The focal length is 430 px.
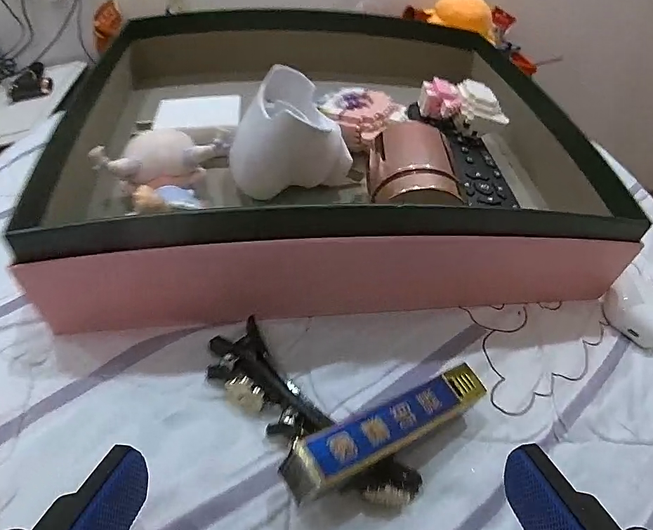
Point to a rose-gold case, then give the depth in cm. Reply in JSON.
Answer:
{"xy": [413, 171], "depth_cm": 18.1}

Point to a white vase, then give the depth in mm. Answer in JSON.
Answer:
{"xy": [286, 137], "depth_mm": 182}

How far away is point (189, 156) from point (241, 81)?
14.9cm

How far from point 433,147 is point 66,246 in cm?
15.7

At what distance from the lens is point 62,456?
12.4 centimetres

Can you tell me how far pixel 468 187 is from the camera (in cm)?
21.9

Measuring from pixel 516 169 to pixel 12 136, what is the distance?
0.948m

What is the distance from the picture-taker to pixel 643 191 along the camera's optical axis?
0.301m

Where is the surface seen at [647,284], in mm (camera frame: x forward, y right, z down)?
(201, 185, 4)

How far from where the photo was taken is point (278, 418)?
148mm

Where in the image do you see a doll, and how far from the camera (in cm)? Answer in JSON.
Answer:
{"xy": [154, 166], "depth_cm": 18.1}

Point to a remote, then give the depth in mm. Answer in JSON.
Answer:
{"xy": [478, 163], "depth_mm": 239}

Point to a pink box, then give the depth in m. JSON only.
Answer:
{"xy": [319, 276], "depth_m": 0.160}

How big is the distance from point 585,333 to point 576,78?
140.3 centimetres

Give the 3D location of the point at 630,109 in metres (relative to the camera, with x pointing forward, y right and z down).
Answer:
(1.288, 1.150, -0.641)

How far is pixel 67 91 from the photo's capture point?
2.814ft

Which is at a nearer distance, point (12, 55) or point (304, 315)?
point (304, 315)

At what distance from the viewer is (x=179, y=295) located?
0.506 ft

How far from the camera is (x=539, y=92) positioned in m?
0.249

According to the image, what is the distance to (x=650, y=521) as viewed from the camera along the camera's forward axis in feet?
0.410

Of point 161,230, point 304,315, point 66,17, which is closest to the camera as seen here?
point 161,230

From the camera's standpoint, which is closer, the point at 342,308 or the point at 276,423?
the point at 276,423
